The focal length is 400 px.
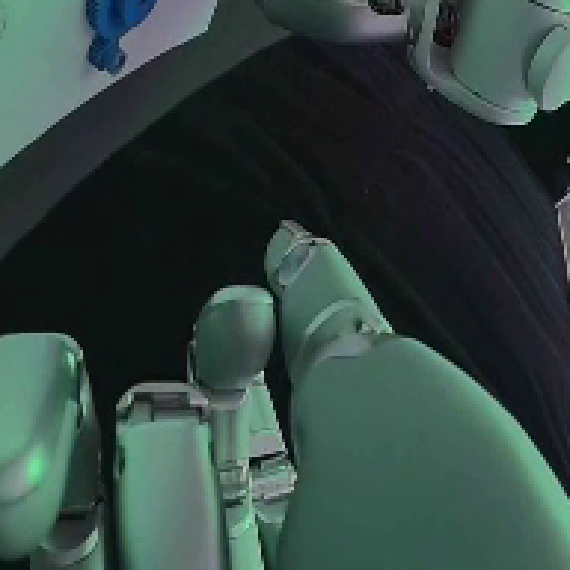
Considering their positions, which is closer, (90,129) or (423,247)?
(90,129)

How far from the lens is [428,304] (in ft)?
3.560

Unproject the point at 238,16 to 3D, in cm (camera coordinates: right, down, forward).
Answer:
(-6.0, -26.5, 46.5)

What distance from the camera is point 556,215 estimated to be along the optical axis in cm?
252.6

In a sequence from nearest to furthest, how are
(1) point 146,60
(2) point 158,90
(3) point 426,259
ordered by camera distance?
(1) point 146,60, (2) point 158,90, (3) point 426,259

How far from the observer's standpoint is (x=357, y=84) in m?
1.464

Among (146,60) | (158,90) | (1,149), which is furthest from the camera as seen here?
(158,90)

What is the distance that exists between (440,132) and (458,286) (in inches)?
30.54

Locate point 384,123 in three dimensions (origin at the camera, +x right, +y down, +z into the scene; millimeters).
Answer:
(356, -492, 1445)

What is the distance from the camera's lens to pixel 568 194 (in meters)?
2.543

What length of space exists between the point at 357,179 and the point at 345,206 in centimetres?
13.2

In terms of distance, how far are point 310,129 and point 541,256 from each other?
151.6cm

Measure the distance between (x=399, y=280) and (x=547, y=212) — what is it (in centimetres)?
203.5

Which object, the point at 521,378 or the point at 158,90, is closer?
the point at 158,90

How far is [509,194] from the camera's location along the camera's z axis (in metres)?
1.967

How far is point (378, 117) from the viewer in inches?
56.49

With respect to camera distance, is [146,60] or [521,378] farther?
[521,378]

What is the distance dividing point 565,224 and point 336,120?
2.132 meters

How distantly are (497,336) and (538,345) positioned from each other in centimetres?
36.1

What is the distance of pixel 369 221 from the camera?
110.2cm

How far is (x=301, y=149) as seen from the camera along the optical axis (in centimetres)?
107.7

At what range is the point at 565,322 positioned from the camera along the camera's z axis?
174.7 cm

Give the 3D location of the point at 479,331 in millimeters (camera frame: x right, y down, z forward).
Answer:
(621, 103, 1186)
